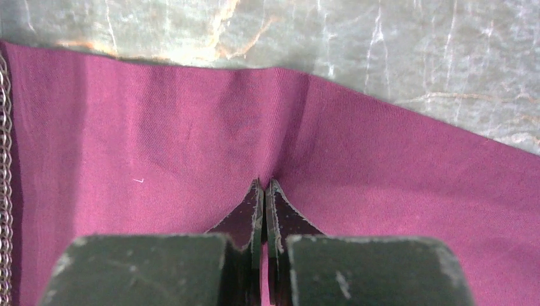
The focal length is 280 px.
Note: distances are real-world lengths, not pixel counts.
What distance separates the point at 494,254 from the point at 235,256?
18.0 centimetres

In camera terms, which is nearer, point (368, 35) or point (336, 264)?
point (336, 264)

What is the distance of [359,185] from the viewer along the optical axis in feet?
0.493

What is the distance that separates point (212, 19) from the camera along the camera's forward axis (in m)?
0.131

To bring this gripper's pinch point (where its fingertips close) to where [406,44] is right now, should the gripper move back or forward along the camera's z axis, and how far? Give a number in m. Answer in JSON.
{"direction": "back", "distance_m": 0.019}

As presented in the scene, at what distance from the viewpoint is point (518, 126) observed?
0.139 m

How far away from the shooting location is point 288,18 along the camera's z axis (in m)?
0.129

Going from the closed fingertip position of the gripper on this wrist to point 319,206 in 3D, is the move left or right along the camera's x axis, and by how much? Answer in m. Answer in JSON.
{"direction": "right", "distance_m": 0.031}

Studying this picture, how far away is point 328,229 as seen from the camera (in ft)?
0.522

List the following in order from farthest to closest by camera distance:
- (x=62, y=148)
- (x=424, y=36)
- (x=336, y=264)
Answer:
(x=62, y=148)
(x=424, y=36)
(x=336, y=264)

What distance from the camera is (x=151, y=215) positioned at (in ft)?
0.532

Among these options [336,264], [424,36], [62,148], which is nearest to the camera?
[336,264]

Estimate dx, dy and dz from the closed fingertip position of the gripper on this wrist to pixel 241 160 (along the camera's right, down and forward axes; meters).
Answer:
(-0.013, -0.013, 0.001)

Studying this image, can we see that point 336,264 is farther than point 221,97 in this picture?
No

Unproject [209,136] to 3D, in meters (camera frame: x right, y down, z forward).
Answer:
(-0.031, -0.010, 0.148)

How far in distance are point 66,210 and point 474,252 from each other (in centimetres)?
24.0

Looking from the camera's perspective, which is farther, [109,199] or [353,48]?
[109,199]

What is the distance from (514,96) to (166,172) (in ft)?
0.604

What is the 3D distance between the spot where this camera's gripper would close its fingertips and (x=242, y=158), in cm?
1.9

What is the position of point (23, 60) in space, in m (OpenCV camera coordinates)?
(-0.125, -0.048, 0.140)

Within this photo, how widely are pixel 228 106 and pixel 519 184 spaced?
0.160m

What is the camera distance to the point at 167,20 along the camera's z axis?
0.132 m

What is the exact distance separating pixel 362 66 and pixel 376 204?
74 millimetres

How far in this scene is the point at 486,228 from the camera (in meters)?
0.152

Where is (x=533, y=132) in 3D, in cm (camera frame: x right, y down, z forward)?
(13.6, -1.1, 14.0)

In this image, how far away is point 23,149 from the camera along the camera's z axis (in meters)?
0.155
